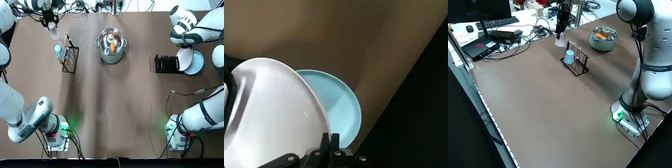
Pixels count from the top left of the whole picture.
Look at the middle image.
Operator: what depth is the round white plate @ 270,114 at
Robot: 19.1 centimeters.
Operator: farther from camera: the surface at 236,25 or the surface at 416,47?
Robot: The surface at 416,47.
Operator: What's the distance between the round white plate @ 270,114 and the surface at 416,47?
Robot: 53.2 centimeters.
